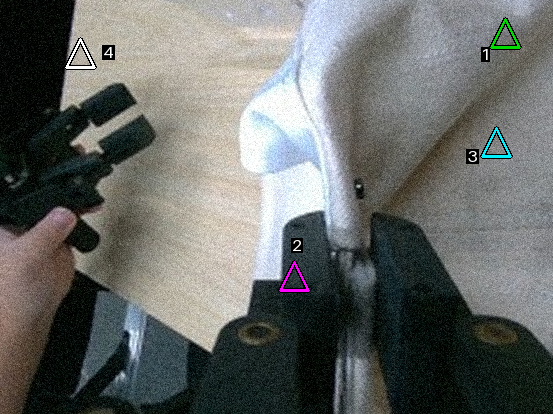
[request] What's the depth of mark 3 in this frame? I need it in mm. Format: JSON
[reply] {"value_mm": 146}
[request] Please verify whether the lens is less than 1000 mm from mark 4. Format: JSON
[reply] {"value": true}
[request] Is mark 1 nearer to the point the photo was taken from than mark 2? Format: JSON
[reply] {"value": false}
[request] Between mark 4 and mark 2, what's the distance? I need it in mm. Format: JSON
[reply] {"value_mm": 554}
